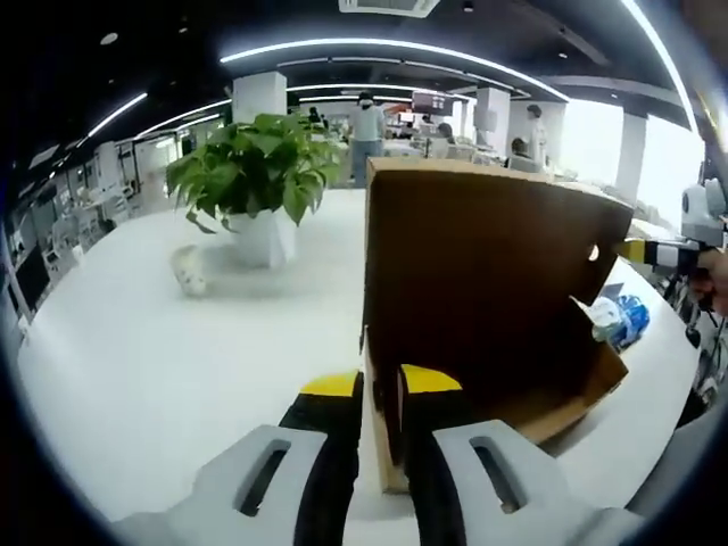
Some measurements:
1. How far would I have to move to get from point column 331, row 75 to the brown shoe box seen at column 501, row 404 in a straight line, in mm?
6604
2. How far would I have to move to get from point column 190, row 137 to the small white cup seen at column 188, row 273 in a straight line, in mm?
5986
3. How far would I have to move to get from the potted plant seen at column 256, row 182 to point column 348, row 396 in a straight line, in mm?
378
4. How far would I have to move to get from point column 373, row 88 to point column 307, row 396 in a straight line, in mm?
6704
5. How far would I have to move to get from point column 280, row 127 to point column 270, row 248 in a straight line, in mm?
237
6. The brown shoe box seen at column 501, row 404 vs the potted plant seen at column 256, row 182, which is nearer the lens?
brown shoe box
